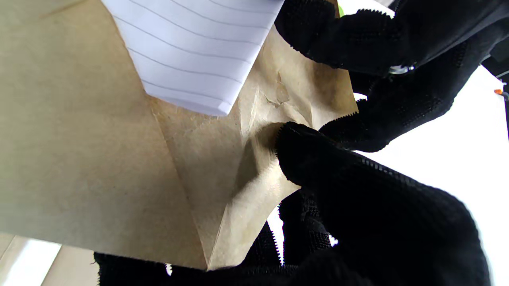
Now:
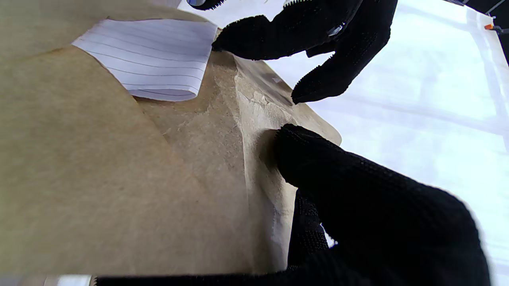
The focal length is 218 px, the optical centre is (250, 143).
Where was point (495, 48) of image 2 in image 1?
[500, 113]
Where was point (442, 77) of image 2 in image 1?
[446, 127]
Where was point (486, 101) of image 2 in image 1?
[480, 161]
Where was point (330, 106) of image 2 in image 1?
hidden
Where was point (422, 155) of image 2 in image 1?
hidden
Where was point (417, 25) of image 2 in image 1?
hidden
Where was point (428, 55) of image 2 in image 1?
hidden
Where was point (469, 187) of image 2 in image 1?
hidden
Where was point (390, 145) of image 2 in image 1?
hidden
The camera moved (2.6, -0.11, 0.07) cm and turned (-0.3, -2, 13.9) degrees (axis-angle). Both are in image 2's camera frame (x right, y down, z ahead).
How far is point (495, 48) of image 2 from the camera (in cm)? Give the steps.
Same point in image 1: (500, 113)
Lens distortion: too large to triangulate
Depth ≈ 76.8 cm
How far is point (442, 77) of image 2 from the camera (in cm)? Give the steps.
Same point in image 1: (446, 127)
Lens distortion: small
With the camera's turn undone = (446, 127) rotated by (0.3, 2, -13.9) degrees = (450, 76)
Disparity in x = 450 - 442 = 8 px, too small to triangulate
Depth ≈ 66.4 cm
